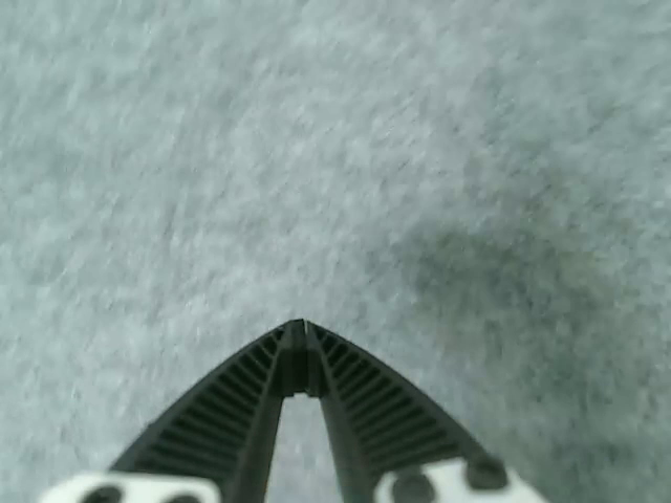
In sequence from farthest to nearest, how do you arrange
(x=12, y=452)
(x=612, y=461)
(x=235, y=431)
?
1. (x=12, y=452)
2. (x=612, y=461)
3. (x=235, y=431)

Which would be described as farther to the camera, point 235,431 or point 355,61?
point 355,61

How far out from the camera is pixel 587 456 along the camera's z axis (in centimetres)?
20.2

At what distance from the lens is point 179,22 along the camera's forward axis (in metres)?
0.250

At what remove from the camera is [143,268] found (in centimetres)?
23.3

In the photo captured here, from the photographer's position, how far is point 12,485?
22.4 cm

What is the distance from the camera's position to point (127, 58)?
0.250m

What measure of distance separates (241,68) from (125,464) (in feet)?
0.687

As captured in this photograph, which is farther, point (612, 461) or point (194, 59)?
point (194, 59)

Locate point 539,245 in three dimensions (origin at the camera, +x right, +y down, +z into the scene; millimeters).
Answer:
(95, -3, 218)

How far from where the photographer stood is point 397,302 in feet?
0.724

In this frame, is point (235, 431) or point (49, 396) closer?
point (235, 431)

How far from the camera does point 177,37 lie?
0.249 m

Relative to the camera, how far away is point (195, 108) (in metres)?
0.242

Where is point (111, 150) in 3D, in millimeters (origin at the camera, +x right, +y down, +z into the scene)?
(-114, -53, 244)

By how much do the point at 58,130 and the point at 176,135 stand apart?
0.065 m

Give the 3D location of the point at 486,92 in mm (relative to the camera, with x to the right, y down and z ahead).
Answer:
(74, -78, 230)

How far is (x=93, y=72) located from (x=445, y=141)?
0.612ft

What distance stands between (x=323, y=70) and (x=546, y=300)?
0.154 meters

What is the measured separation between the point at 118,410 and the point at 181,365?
3.6 centimetres

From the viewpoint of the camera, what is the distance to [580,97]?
226mm

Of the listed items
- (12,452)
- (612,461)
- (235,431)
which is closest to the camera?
(235,431)

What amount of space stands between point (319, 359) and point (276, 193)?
0.133 metres
